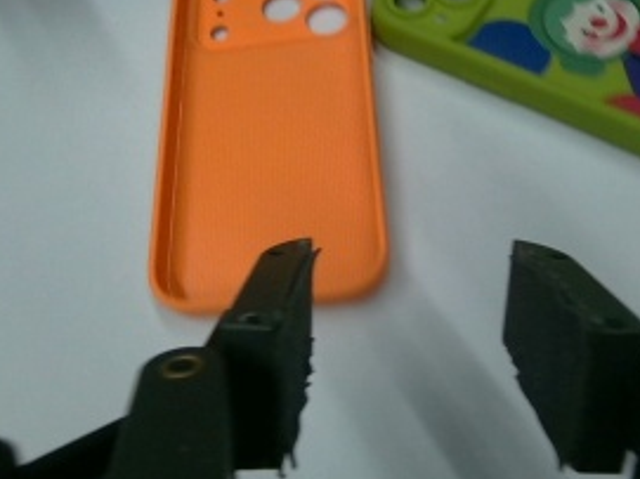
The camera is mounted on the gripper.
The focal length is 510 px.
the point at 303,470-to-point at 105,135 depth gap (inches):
2.3
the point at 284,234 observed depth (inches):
6.8
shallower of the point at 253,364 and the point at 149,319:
point at 253,364
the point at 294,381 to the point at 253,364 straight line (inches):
0.4
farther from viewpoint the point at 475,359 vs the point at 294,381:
point at 475,359
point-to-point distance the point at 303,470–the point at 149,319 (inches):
2.7
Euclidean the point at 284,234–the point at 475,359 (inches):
2.9
